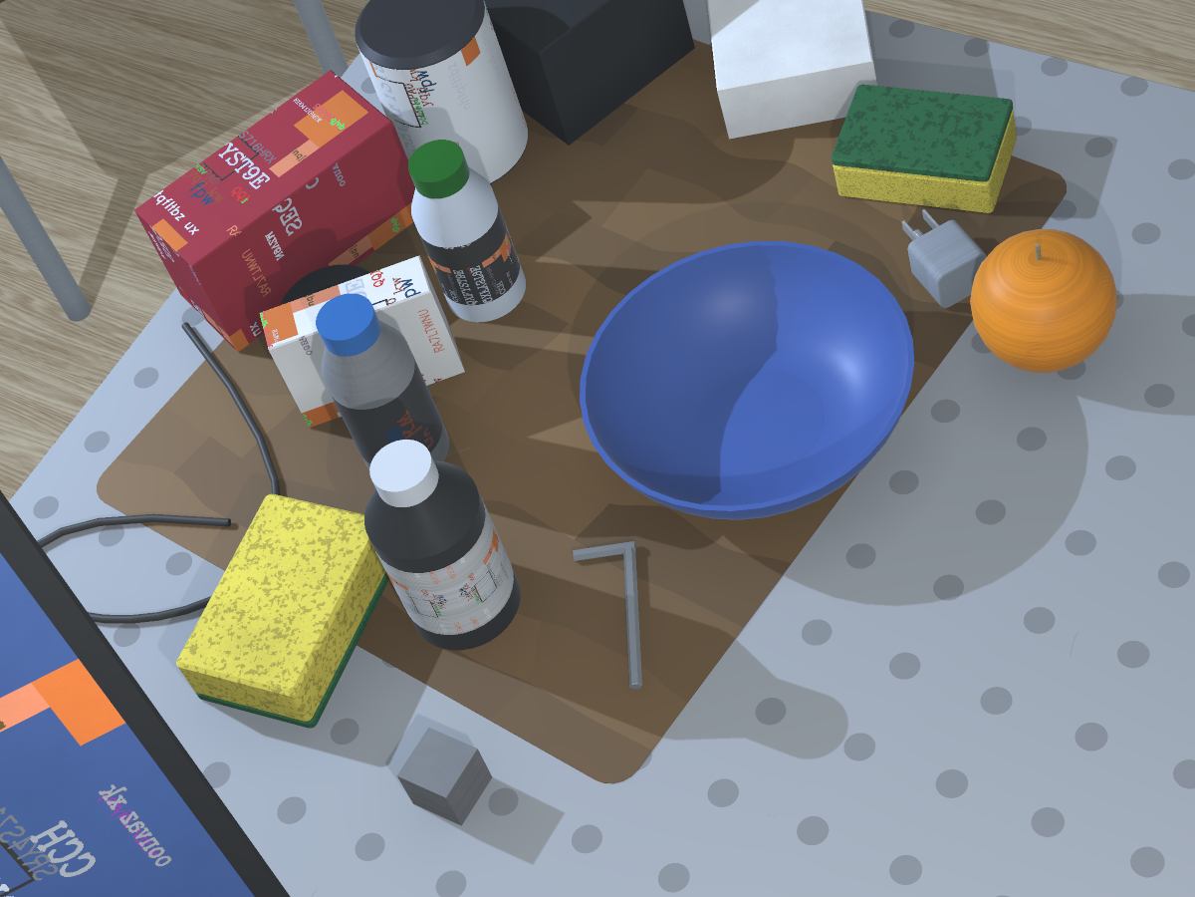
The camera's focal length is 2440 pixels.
Input: Determine whether the spot at pixel [664, 227] or the spot at pixel [469, 558] is closer to the camera. Reply in plain English.
Output: The nearer one is the spot at pixel [469, 558].
Input: Along the viewing direction, how far away is the bowl at [748, 379]? Reply in plain English.
Output: About 1.28 m.
Input: The spot at pixel [1011, 28] and the bottle at [439, 547]: which is further from the camera? Reply in plain English.
Output: I think the spot at pixel [1011, 28].
Input: I'm wondering how far the bottle at [439, 547] is from the bowl at [748, 379]. Reply in plain English.
Output: 0.21 m
Input: Given the spot at pixel [515, 251] and the spot at pixel [350, 0], return the one farther from the camera. Reply in plain English.
Output: The spot at pixel [350, 0].
